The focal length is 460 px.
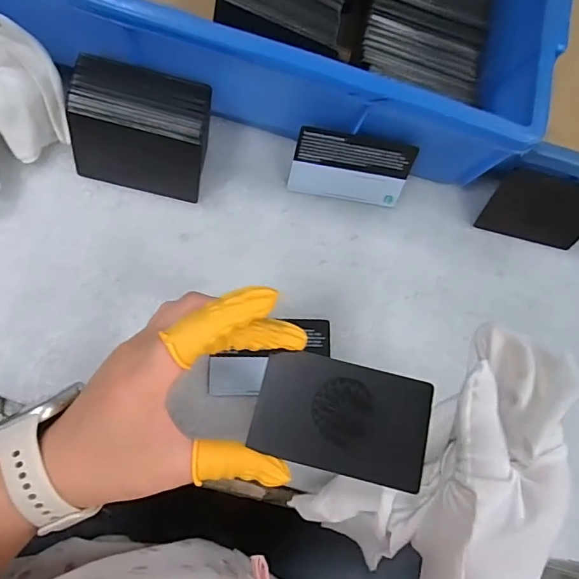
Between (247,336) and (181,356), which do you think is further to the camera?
(247,336)

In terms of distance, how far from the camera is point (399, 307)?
35.1 cm

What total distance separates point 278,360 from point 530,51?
260 mm

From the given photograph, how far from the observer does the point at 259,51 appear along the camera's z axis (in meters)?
0.30

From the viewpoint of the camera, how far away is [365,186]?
34.9 cm

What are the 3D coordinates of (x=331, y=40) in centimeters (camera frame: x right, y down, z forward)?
(2.8, -16.9, 31.2)

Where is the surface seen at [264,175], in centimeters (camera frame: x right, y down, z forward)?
(-1.9, -8.6, 34.7)

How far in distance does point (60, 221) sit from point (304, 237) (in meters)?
0.17

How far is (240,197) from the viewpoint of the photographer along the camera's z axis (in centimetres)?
34.4

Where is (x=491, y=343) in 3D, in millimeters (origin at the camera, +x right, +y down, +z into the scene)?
(103, 27, 234)

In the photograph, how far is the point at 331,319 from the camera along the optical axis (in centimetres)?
33.8

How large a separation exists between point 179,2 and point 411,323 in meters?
0.30

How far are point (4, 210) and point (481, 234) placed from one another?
1.159ft

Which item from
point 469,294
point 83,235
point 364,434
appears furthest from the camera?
point 469,294

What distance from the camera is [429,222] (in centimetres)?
36.5

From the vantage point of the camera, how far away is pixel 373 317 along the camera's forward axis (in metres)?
0.34

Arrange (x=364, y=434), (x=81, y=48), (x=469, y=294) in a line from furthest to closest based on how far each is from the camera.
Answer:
1. (x=469, y=294)
2. (x=81, y=48)
3. (x=364, y=434)

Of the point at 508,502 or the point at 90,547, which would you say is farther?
the point at 90,547

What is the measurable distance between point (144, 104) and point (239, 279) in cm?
13.0

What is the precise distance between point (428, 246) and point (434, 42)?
14.4cm

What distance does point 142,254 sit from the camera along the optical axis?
12.82 inches

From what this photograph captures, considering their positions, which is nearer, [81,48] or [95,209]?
[81,48]

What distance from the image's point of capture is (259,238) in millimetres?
342
